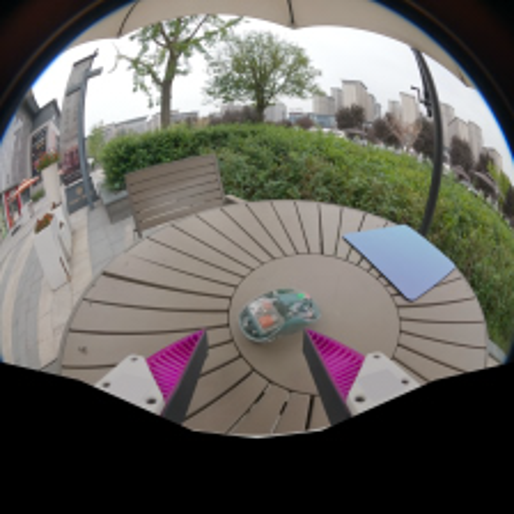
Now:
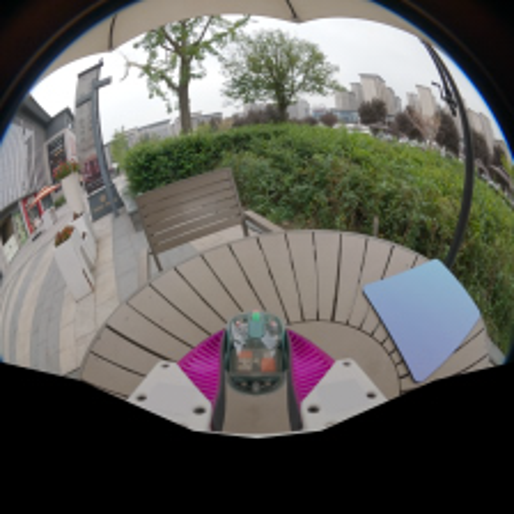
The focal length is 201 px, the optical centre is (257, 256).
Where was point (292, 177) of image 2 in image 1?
[267, 173]
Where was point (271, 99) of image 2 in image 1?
[250, 100]
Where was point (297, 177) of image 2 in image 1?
[271, 173]
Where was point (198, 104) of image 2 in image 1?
[178, 101]
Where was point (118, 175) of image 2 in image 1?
[92, 170]
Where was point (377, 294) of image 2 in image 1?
[356, 240]
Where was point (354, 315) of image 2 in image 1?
[339, 252]
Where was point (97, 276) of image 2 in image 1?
[73, 266]
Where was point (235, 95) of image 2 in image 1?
[215, 94]
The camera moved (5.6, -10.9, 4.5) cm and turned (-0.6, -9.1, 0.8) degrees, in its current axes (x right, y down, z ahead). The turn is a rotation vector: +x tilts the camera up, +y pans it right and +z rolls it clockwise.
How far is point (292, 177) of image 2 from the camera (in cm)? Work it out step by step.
Same point in image 1: (267, 173)
Lens distortion: too large to triangulate
Depth by eye ≈ 220.3 cm
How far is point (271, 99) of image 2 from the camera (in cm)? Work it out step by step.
Same point in image 1: (250, 100)
Lens distortion: too large to triangulate
Depth by eye ≈ 434.9 cm
